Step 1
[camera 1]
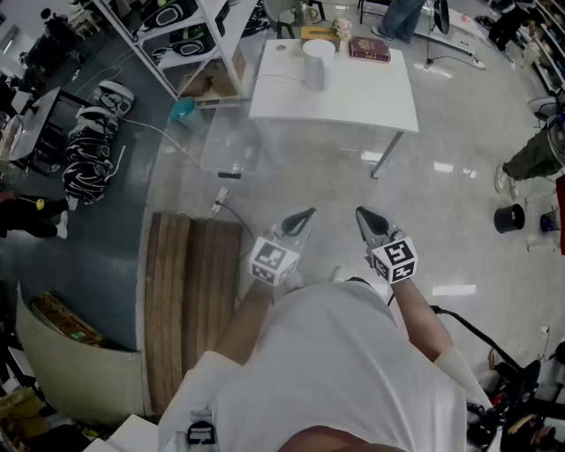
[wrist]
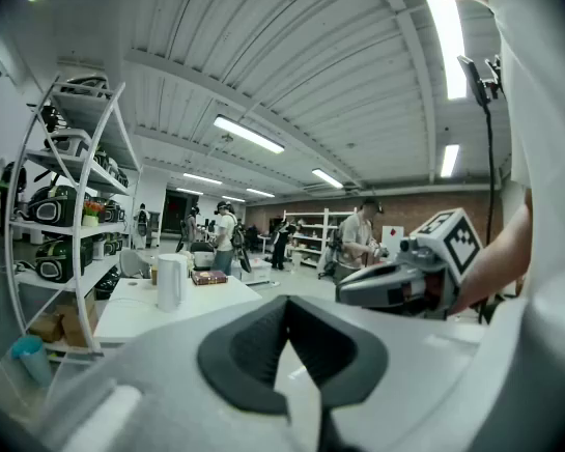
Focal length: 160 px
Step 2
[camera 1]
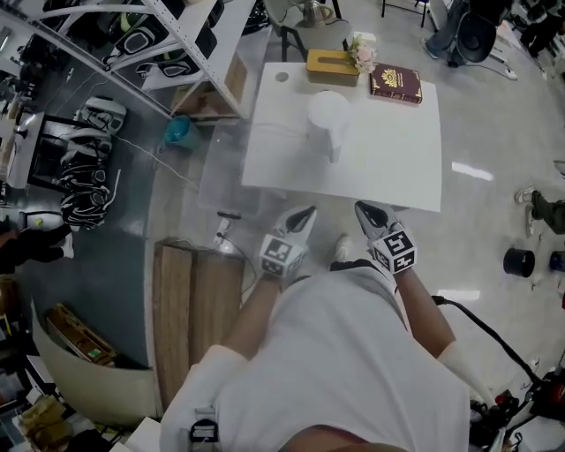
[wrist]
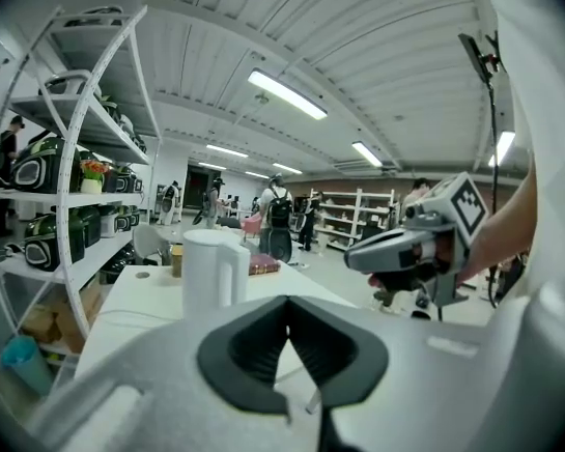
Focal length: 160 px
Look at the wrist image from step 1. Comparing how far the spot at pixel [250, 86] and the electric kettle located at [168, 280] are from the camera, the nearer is the electric kettle located at [168, 280].
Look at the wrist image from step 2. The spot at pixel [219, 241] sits 0.31 metres from the camera.
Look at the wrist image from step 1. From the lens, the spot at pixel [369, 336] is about 0.05 metres away.
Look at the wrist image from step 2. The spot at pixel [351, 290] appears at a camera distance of 2.36 metres.
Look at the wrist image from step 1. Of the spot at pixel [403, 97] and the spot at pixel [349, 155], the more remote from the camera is the spot at pixel [349, 155].
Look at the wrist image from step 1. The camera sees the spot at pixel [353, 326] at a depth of 0.06 metres.
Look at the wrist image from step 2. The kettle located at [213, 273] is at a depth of 0.30 metres.
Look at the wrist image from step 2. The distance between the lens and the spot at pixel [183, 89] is 1.94 metres.
